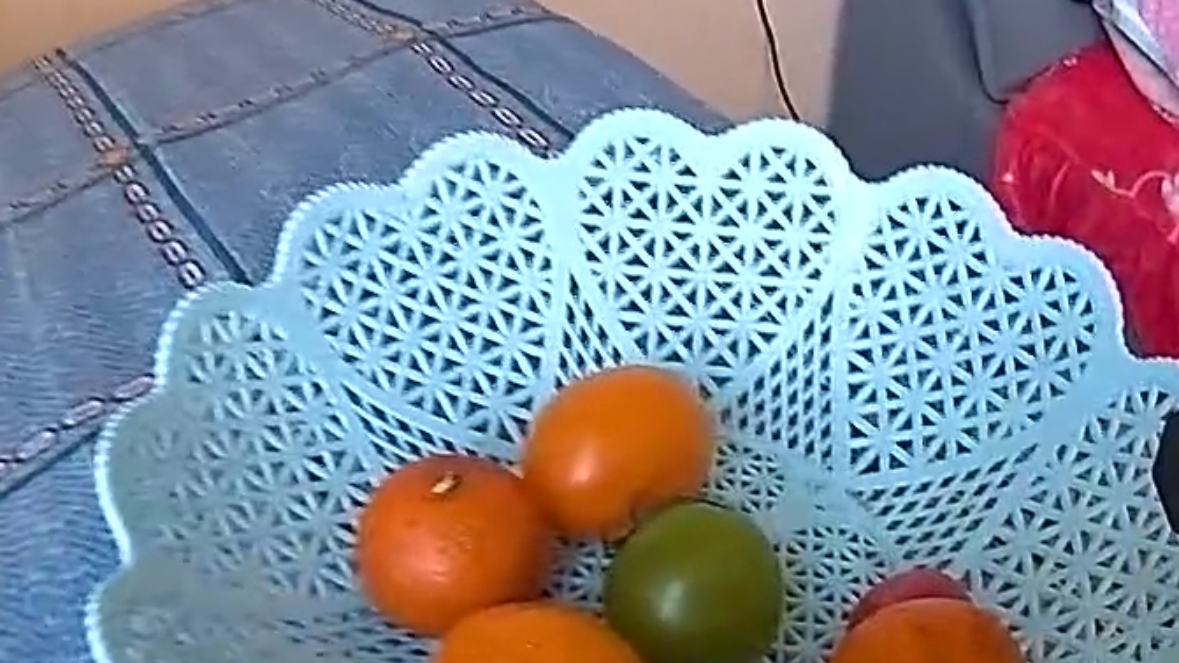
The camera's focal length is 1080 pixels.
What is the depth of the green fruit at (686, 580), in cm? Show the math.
Physical size ≈ 3.4 cm
Edge pixels: (637, 527), (758, 657)
Size in the image = √((758 − 637)² + (657 − 527)²) = 178 px
Distance from the camera = focal length × physical size / size in the image = 1080 × 3.4 / 178 = 20.6 cm
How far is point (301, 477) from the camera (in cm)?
23.3
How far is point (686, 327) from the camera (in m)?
0.272
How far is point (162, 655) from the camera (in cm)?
17.2
